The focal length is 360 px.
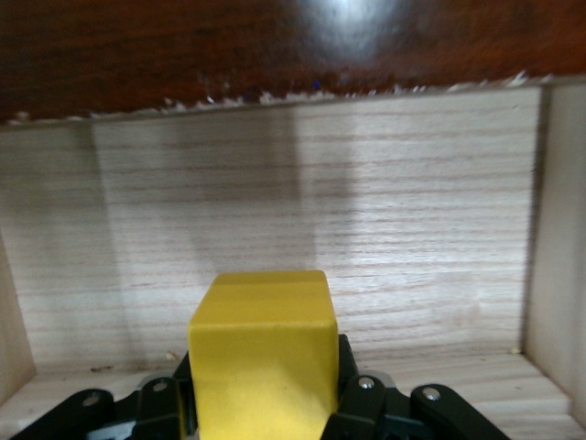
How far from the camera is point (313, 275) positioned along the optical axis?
6.22 inches

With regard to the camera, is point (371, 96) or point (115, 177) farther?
point (115, 177)

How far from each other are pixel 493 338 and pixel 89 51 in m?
0.24

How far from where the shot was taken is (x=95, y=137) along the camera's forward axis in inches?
7.36

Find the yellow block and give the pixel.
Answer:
(261, 353)

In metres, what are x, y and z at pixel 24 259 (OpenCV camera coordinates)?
(-0.156, 0.022, 0.202)

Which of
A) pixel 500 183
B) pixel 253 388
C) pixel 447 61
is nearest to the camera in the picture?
pixel 447 61

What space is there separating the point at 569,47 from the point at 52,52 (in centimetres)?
14.2

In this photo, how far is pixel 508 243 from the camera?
19.5cm

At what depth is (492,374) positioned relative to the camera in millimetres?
193

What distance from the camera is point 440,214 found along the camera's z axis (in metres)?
0.19

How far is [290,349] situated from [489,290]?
140 millimetres

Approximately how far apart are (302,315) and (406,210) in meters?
0.10

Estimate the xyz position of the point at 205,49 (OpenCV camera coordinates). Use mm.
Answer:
(-25, -47, 97)

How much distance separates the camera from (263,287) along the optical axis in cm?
14.6

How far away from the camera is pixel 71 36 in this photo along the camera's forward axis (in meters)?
0.10

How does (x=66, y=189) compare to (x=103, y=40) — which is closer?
(x=103, y=40)

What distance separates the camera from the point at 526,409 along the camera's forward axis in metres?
0.17
